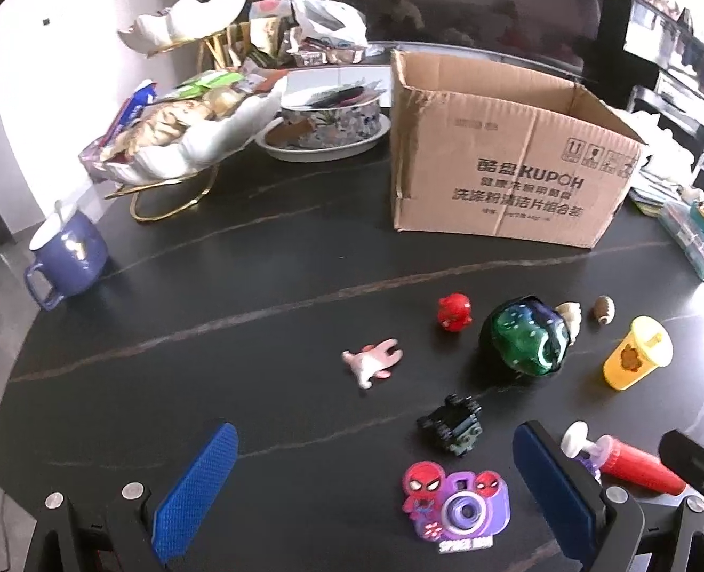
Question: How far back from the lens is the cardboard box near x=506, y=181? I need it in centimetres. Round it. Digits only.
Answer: 26

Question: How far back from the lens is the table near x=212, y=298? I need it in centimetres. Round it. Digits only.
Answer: 28

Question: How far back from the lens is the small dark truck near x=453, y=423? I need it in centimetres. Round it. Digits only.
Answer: 17

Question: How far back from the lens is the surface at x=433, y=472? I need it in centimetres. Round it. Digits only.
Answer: 16

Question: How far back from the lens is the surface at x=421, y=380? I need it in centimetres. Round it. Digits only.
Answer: 22

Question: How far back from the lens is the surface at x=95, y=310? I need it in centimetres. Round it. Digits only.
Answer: 29

